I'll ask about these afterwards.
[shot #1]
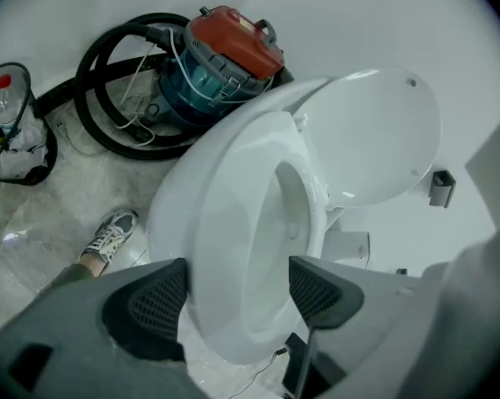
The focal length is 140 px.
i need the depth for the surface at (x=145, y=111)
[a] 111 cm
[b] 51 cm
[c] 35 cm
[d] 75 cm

[c]

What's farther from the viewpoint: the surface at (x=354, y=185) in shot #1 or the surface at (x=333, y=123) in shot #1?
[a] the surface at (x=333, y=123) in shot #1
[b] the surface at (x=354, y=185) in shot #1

[b]

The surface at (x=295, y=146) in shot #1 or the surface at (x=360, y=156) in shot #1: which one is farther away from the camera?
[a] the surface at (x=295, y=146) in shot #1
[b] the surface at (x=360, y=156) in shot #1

[b]

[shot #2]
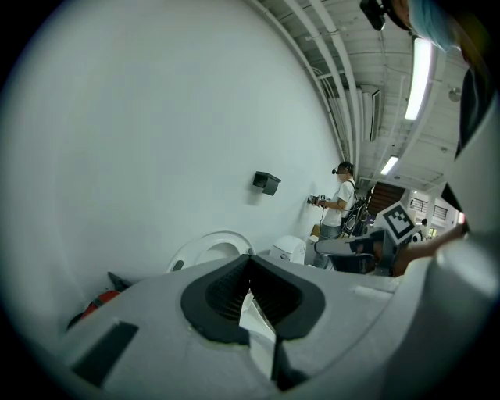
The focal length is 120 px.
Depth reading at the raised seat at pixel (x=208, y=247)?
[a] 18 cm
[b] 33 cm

[b]

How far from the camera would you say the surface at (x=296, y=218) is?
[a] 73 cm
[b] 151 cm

[b]

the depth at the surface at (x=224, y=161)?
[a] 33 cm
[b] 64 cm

[b]

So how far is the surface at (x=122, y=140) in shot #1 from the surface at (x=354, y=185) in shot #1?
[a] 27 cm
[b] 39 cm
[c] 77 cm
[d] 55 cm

[c]

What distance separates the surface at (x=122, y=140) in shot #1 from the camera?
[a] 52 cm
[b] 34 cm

[b]

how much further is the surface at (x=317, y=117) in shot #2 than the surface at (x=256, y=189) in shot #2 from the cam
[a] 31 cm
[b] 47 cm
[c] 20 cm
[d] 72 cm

[b]

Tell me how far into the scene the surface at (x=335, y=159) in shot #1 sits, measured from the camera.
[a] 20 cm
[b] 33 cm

[b]

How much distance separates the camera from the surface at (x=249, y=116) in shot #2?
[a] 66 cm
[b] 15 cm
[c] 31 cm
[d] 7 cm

[a]

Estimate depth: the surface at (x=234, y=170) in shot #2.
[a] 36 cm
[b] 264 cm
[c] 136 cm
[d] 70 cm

[d]

